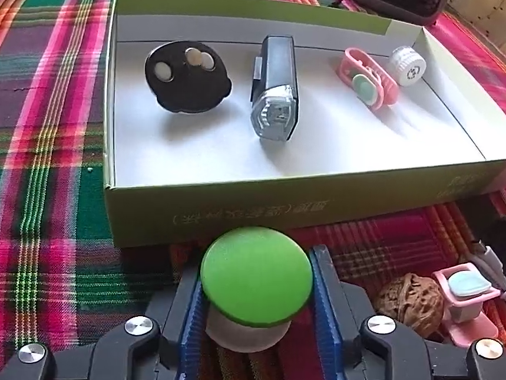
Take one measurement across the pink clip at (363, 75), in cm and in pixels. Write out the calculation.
True span: about 4.6 cm
Opposite edges: (343, 55), (392, 104)
Span in pixels = sqrt((392 - 343)^2 + (104 - 55)^2) = 69 px
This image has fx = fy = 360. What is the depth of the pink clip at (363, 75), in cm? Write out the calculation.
Depth = focal length * true span / span in pixels = 360 * 4.6 / 69 = 24.0 cm
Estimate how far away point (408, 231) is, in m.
0.165
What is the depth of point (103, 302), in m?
0.112
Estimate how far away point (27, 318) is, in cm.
10.0
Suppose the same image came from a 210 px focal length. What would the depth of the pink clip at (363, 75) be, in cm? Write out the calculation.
Depth = focal length * true span / span in pixels = 210 * 4.6 / 69 = 14.0 cm
